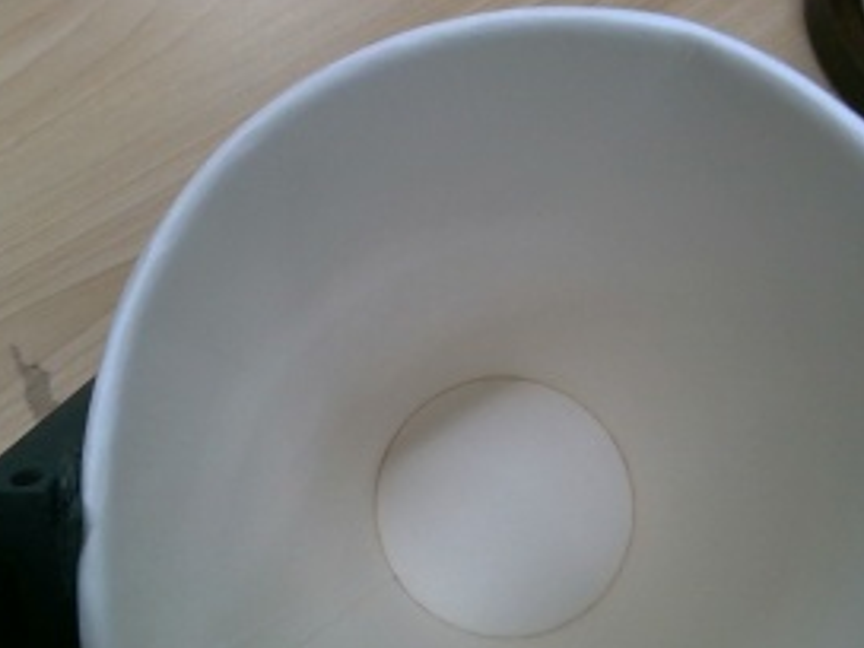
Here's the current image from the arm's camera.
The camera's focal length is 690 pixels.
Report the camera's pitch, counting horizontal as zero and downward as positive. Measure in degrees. 71°
